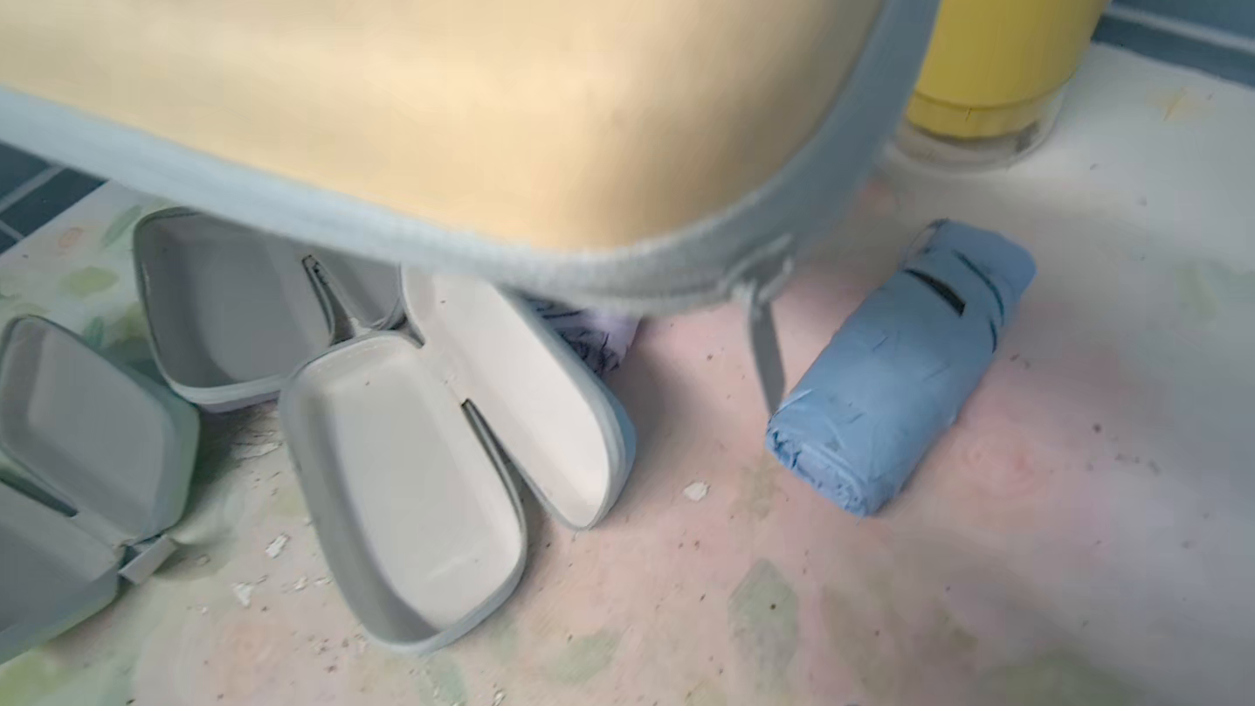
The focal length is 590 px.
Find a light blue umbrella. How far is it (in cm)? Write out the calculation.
Position in the image: (903, 363)
Edge pixels: (850, 315), (964, 404)
Size in pixels = √((964 - 850)² + (404 - 315)²) = 145 px
Physical size ≈ 6.3 cm
Depth = focal length × physical size / size in pixels = 590 × 6.3 / 145 = 25.6 cm
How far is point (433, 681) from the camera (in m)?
0.267
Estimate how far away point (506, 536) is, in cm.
29.1
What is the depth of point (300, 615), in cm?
29.2
